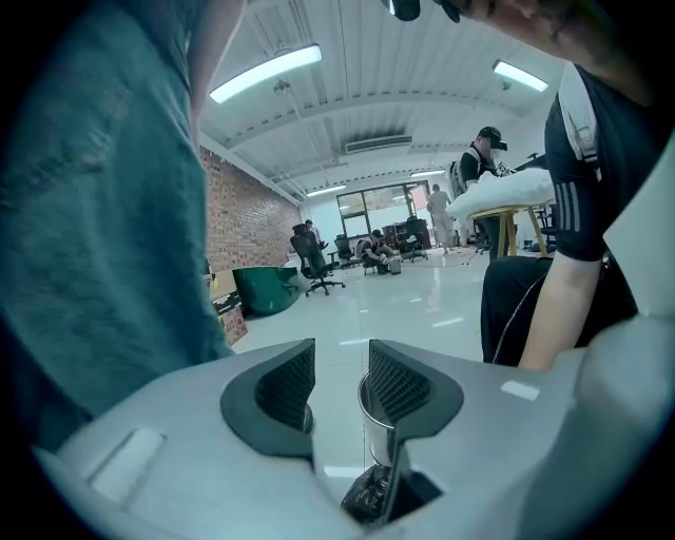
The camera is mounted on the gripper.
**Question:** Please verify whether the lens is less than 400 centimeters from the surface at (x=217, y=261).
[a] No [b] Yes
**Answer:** b

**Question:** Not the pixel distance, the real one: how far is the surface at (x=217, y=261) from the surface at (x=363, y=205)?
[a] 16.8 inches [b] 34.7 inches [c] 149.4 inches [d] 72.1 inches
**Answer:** c

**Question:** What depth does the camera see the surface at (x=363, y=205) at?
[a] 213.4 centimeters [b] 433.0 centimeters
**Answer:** b

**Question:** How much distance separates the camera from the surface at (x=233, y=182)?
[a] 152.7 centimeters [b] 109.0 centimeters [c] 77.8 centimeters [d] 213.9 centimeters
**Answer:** d

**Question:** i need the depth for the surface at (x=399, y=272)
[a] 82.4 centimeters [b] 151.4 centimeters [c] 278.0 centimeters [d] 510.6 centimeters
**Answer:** c

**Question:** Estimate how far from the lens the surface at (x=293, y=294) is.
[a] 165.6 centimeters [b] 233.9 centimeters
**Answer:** b

